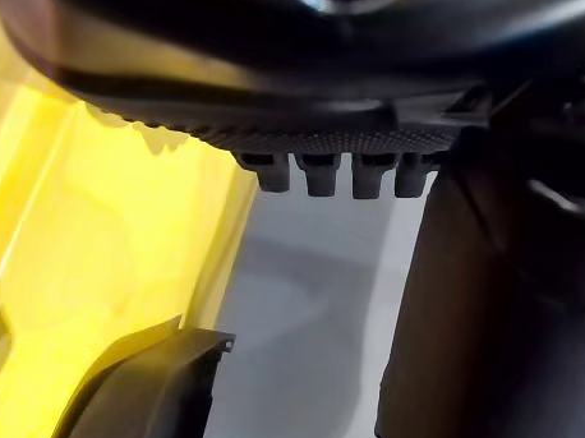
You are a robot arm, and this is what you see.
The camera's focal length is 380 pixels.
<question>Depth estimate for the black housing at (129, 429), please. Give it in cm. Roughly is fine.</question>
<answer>19 centimetres</answer>
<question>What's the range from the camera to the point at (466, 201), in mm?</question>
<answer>56 millimetres</answer>
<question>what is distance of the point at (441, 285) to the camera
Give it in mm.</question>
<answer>61 millimetres</answer>
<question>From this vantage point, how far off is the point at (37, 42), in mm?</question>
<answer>55 millimetres</answer>
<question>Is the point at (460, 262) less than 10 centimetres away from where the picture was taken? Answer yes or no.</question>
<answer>yes</answer>
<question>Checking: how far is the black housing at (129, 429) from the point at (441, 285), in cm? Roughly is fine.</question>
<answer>18 centimetres</answer>
